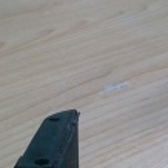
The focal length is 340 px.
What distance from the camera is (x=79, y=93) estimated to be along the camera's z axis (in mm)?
238

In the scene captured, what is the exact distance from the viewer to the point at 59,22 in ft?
1.12

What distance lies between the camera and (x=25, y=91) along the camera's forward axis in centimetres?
24.1

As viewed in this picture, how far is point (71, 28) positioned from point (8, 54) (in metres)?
0.07

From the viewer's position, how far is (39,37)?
0.31 m

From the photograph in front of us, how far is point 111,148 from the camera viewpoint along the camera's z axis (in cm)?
19.0

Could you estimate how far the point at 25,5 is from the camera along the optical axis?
0.38 meters

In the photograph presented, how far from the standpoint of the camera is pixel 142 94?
234 mm

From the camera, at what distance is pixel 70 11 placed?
366 millimetres

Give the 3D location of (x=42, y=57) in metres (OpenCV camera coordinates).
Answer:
(-0.033, -0.021, 0.282)

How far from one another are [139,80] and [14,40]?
0.12 meters

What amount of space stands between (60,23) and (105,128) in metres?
0.16

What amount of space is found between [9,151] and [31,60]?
0.340ft

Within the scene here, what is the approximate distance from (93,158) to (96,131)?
0.075 ft

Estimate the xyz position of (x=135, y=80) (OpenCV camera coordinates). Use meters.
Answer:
(0.038, -0.002, 0.250)

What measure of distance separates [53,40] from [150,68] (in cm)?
9.4

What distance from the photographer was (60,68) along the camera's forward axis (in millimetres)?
267

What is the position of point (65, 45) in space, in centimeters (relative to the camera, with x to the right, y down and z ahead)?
(-1.5, -3.3, 30.0)
